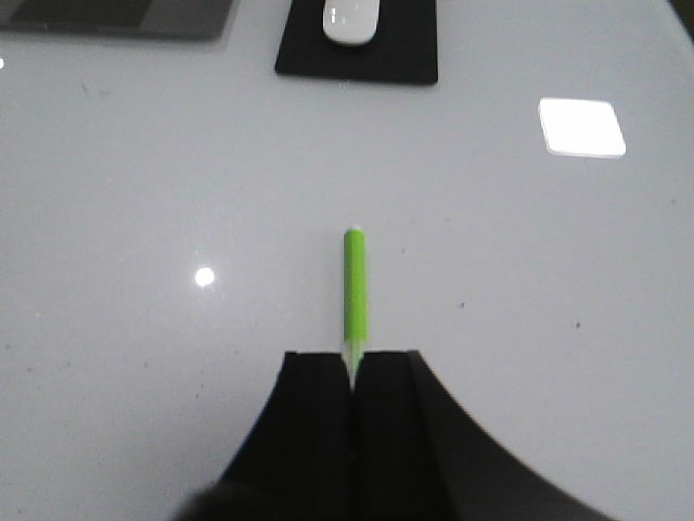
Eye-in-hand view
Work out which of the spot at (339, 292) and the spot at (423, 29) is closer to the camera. The spot at (339, 292).
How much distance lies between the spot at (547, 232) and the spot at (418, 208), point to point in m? 0.104 m.
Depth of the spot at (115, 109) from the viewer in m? 0.494 m.
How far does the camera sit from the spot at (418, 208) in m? 0.438 m.
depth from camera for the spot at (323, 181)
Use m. 0.452 m.
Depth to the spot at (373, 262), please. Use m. 0.406 m.
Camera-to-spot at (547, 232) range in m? 0.428 m.
